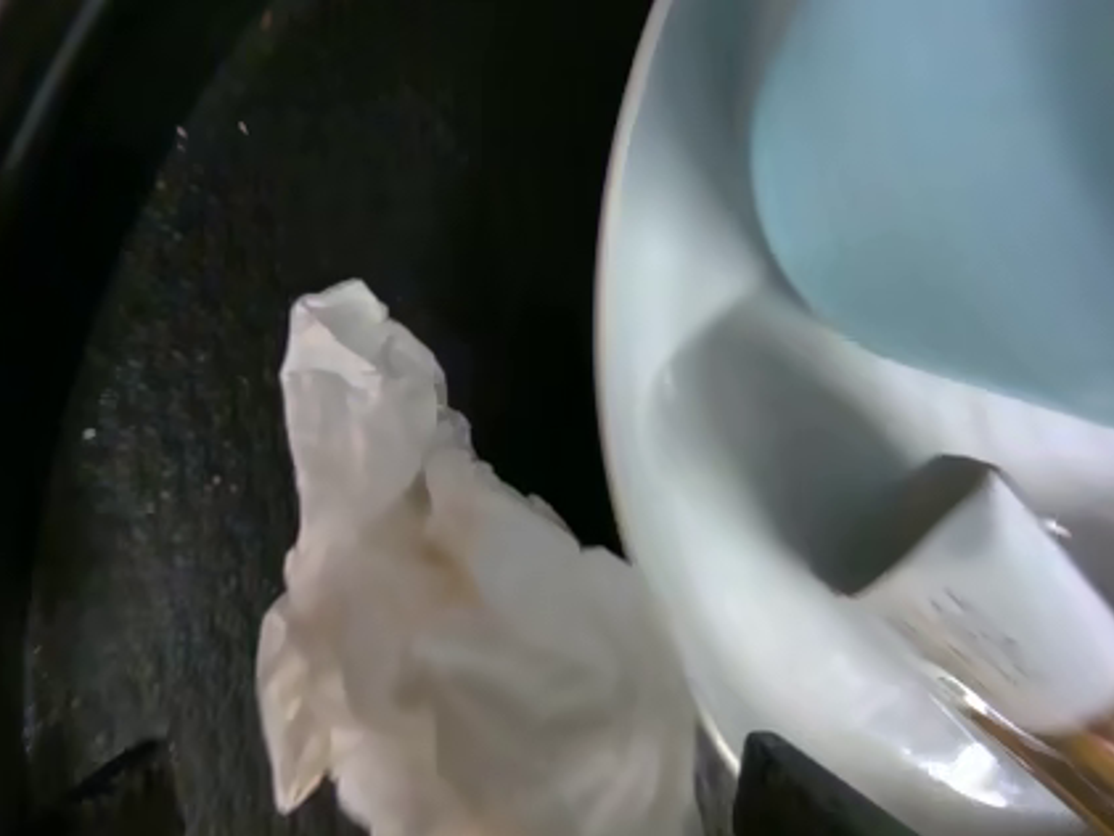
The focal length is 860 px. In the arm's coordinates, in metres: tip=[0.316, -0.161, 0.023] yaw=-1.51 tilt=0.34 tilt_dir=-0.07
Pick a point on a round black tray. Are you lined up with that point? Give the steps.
Round black tray: at (146, 398)
Going straight down, the gripper lands at: (456, 781)
Offset right in the image ~ -0.042 m
Offset up in the image ~ 0.042 m
Image right, in the arm's axes = (cos(yaw), sin(yaw)) = (cos(-1.51), sin(-1.51)) = (0.061, -0.998)
Image up, in the arm's axes = (-sin(yaw), cos(yaw)) = (0.998, 0.061)
Move = offset right * image right + offset up * image up = -0.042 * (0.061, -0.998) + 0.042 * (0.998, 0.061) = (0.039, 0.044) m
New position = tip + move = (0.316, -0.161) + (0.039, 0.044) = (0.355, -0.117) m
Length of the move = sqrt(0.039**2 + 0.044**2) = 0.059 m
Lined up (within 0.02 m)? 0.059 >= 0.02, so no
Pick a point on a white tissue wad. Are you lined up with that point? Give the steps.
White tissue wad: at (440, 660)
Going straight down, the gripper lands at: (456, 781)
Offset right in the image ~ -0.002 m
Offset up in the image ~ 0.017 m
Image right, in the arm's axes = (cos(yaw), sin(yaw)) = (cos(-1.51), sin(-1.51)) = (0.061, -0.998)
Image up, in the arm's axes = (-sin(yaw), cos(yaw)) = (0.998, 0.061)
Move = offset right * image right + offset up * image up = -0.002 * (0.061, -0.998) + 0.017 * (0.998, 0.061) = (0.017, 0.003) m
New position = tip + move = (0.316, -0.161) + (0.017, 0.003) = (0.333, -0.158) m
Length of the move = sqrt(0.017**2 + 0.003**2) = 0.017 m
Lined up (within 0.02 m)? 0.017 < 0.02, so yes
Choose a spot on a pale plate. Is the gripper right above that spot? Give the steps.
Pale plate: at (728, 503)
Going straight down, the gripper lands at: (456, 781)
Offset right in the image ~ 0.038 m
Offset up in the image ~ 0.028 m
Image right, in the arm's axes = (cos(yaw), sin(yaw)) = (cos(-1.51), sin(-1.51)) = (0.061, -0.998)
Image up, in the arm's axes = (-sin(yaw), cos(yaw)) = (0.998, 0.061)
Move = offset right * image right + offset up * image up = 0.038 * (0.061, -0.998) + 0.028 * (0.998, 0.061) = (0.030, -0.036) m
New position = tip + move = (0.316, -0.161) + (0.030, -0.036) = (0.346, -0.197) m
Length of the move = sqrt(0.030**2 + (-0.036)**2) = 0.047 m
Lined up (within 0.02 m)? 0.047 >= 0.02, so no
